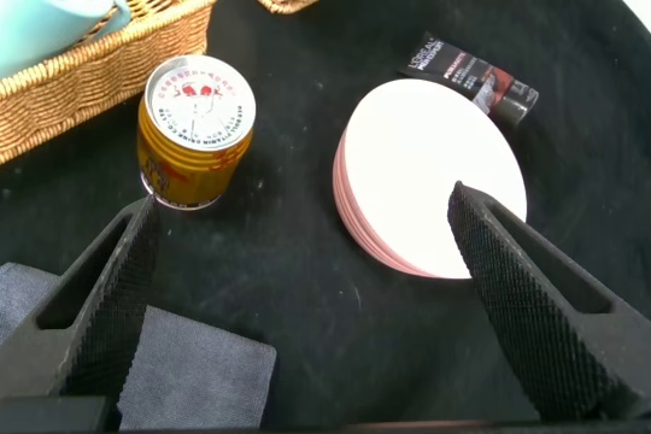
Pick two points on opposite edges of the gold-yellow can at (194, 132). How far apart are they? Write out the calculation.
True span ≈ 6.1 cm
Endpoints: (139, 130), (251, 135)
Apparent span = √((251 − 139)² + (135 − 130)²) = 112 px
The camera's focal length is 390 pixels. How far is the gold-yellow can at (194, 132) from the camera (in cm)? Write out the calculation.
Depth = focal length × true span / apparent span = 390 × 6.1 / 112 = 21.2 cm
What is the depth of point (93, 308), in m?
0.077
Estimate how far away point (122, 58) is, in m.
0.249
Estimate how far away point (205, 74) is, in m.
0.208
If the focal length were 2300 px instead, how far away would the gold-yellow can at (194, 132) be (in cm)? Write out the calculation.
Depth = focal length × true span / apparent span = 2300 × 6.1 / 112 = 125.3 cm
